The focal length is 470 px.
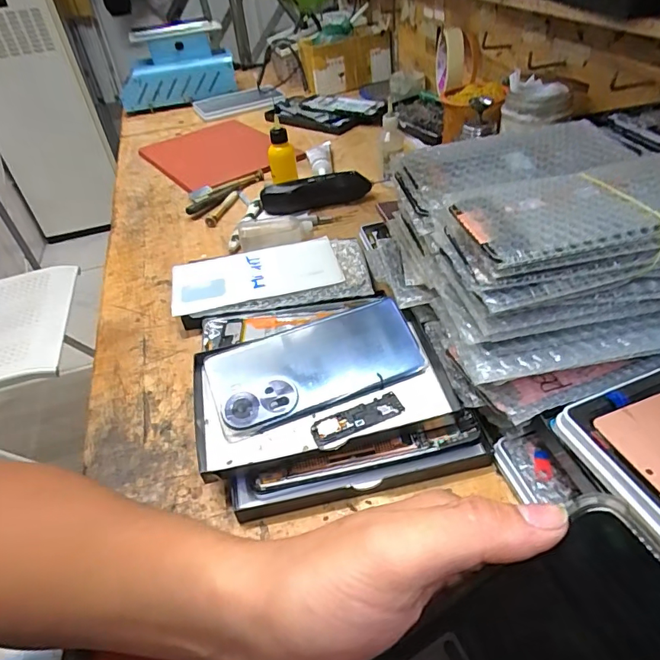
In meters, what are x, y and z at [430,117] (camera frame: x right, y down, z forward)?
(0.154, -0.326, 0.727)

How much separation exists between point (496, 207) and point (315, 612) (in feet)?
0.808

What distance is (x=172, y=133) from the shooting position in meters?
0.865

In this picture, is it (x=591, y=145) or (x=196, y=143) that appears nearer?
(x=591, y=145)

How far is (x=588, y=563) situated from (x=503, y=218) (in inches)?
7.74

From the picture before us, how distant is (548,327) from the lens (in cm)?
30.3

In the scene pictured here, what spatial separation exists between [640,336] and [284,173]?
45.6cm

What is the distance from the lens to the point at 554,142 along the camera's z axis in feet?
1.203

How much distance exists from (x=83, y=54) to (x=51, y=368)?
1.524m

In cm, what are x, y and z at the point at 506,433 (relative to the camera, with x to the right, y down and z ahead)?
(12.0, 7.0, 32.1)

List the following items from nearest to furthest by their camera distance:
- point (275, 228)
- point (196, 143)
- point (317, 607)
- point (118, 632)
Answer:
point (317, 607)
point (118, 632)
point (275, 228)
point (196, 143)

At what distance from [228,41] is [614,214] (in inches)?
53.14

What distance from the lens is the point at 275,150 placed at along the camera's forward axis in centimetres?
59.3

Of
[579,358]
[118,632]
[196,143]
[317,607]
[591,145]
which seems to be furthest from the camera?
[196,143]

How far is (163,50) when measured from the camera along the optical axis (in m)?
0.877

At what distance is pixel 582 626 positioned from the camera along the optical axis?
0.153 m

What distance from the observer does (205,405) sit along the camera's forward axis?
1.147ft

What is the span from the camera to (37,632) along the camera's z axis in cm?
24.0

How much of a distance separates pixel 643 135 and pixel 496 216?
0.194 metres

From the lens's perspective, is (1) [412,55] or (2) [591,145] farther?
(1) [412,55]

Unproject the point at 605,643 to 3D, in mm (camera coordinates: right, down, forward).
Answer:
(86, 98, 148)

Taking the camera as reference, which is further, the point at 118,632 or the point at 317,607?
the point at 118,632

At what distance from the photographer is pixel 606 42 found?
0.468 m
